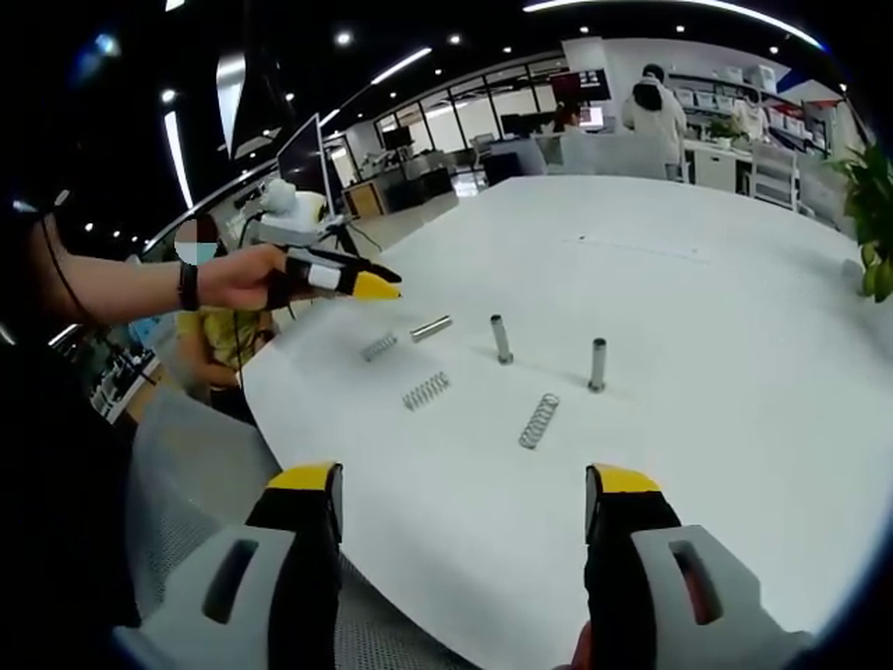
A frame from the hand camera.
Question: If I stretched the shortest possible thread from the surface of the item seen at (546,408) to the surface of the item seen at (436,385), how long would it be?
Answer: About 10.3 centimeters.

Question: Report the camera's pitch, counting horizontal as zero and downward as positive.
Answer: About 36 degrees.

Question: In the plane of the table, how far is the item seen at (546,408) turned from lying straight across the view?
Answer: About 53 degrees.

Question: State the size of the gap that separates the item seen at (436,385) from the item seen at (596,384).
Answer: About 15.0 centimeters.

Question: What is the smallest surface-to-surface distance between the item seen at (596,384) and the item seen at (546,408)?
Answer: About 3.2 centimeters.

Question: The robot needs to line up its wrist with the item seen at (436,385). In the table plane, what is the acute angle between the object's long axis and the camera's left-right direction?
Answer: About 31 degrees.

